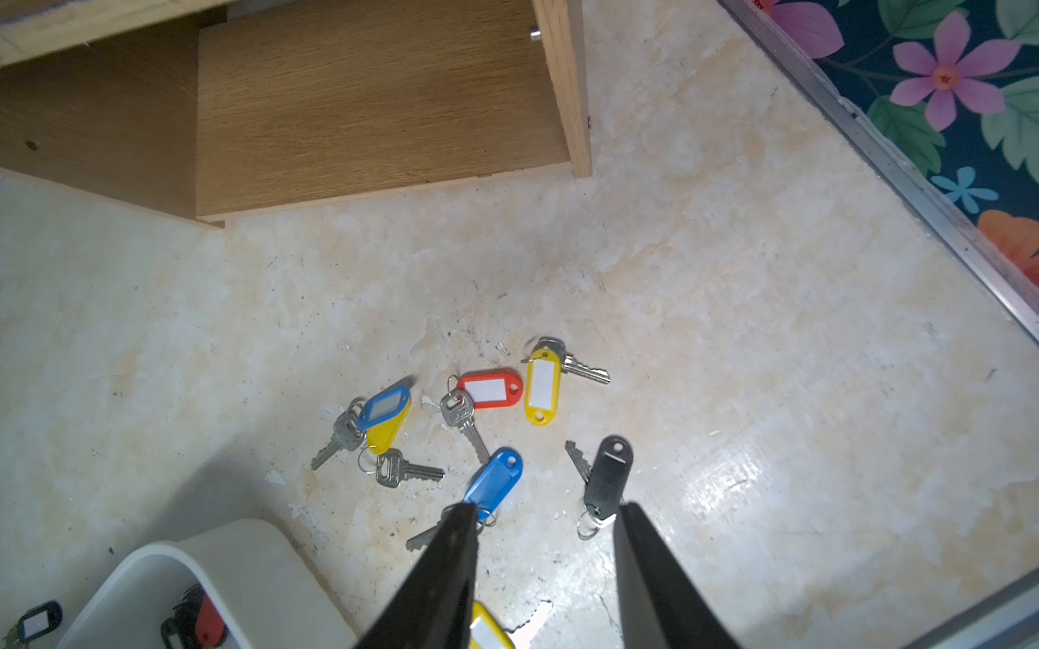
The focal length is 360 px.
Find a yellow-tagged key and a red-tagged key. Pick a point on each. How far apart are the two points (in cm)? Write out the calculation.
Yellow-tagged key: at (543, 366), depth ≈ 24.8 cm
Red-tagged key: at (495, 388), depth ≈ 25.5 cm
Difference in the image plane ≈ 3.6 cm
Depth difference = 25.5 − 24.8 = 0.7 cm
Distance = √(difference in the image plane² + depth difference²) = √(3.6² + 0.7²) = 3.7 cm
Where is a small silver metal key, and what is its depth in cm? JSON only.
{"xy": [395, 469], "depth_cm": 26.8}
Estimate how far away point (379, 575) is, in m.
0.267
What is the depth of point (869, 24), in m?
0.230
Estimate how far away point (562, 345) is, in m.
0.249
